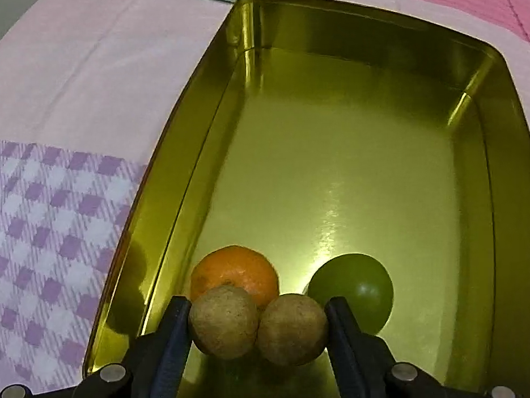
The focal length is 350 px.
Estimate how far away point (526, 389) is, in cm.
10.1
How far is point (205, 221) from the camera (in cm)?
17.8
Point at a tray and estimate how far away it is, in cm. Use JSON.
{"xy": [325, 129], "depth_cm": 20.0}
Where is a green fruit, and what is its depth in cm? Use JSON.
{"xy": [357, 277], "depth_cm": 13.0}
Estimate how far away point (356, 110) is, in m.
0.205
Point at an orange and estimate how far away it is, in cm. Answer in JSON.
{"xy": [244, 267], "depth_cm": 13.9}
